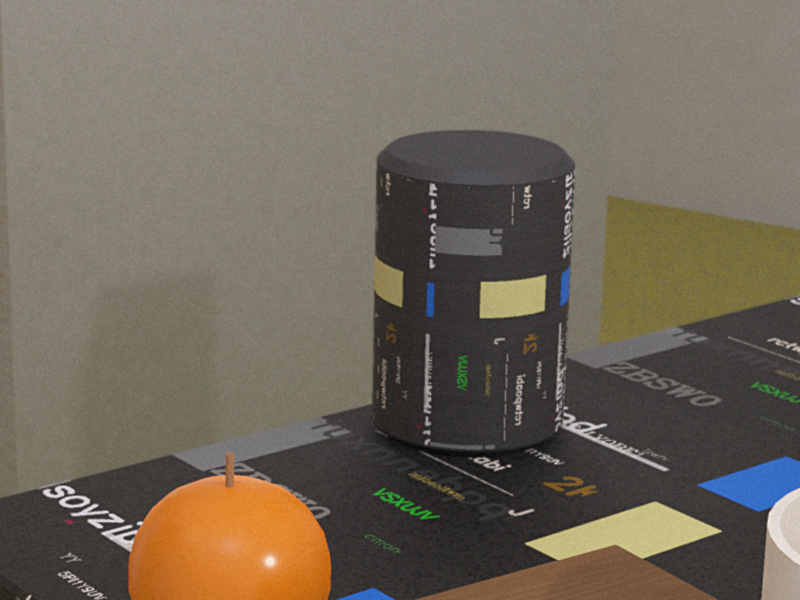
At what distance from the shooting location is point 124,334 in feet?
4.820

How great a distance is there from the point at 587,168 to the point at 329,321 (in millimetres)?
266

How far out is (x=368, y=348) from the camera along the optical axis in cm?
161.1

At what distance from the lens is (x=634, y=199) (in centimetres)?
358.3

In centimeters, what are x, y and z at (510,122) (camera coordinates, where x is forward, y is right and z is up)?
(164.5, 8.4, 13.5)

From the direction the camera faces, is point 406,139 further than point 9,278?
No

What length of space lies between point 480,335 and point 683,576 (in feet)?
0.418

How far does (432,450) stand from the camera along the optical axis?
80.4 centimetres

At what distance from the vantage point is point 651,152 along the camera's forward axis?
354.4cm

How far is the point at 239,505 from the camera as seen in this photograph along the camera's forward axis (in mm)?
620

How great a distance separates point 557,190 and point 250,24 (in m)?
0.720

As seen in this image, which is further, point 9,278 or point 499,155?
point 9,278

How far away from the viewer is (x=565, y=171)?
0.788 m

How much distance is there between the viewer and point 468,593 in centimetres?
58.2

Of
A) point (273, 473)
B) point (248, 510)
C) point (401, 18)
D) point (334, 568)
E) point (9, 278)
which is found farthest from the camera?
point (401, 18)

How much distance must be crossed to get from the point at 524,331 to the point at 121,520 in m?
0.163

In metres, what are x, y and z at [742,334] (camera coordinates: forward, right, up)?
(0.952, 0.151, -0.015)
